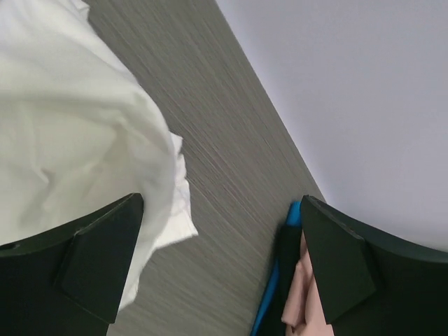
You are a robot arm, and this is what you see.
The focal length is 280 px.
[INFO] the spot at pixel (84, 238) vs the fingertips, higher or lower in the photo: lower
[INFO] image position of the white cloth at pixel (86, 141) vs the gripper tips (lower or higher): higher
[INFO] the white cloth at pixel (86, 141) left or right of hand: left
